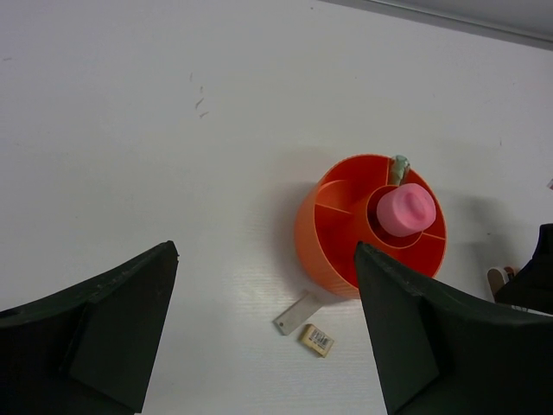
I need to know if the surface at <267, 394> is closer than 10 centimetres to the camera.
no
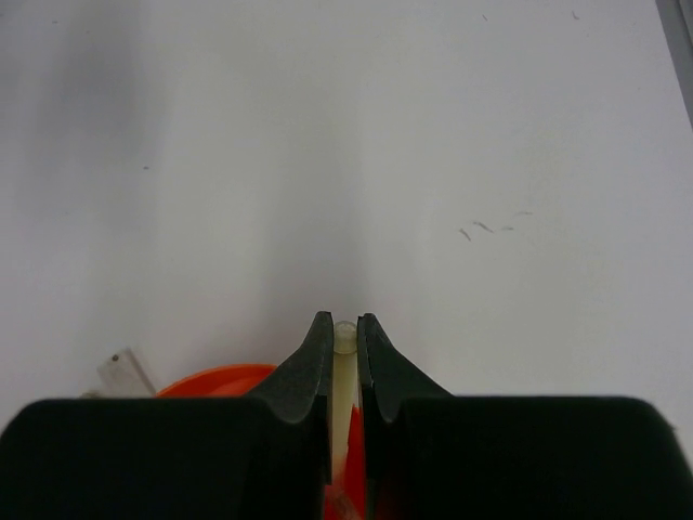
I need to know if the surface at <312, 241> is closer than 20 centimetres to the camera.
no
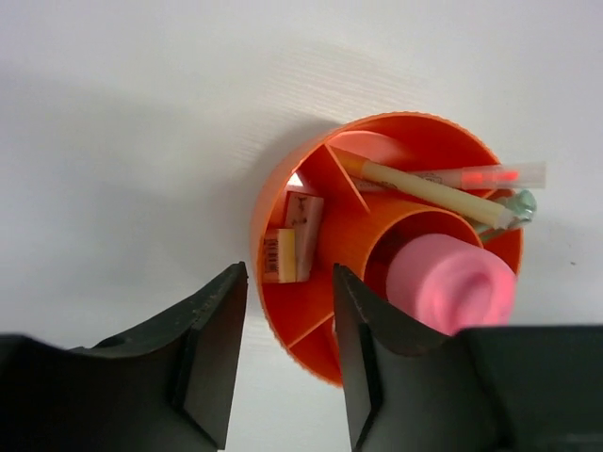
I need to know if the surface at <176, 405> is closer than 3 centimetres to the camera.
no
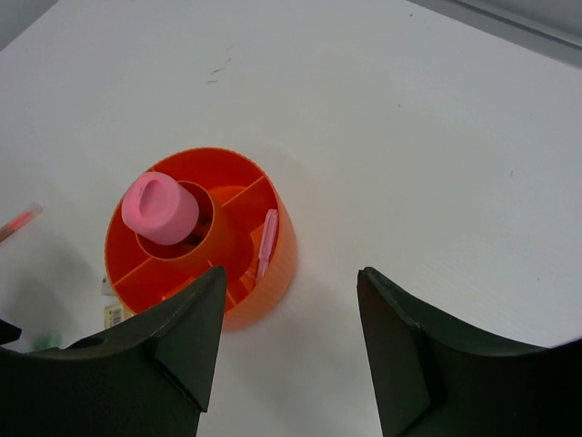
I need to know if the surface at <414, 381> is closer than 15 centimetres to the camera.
yes
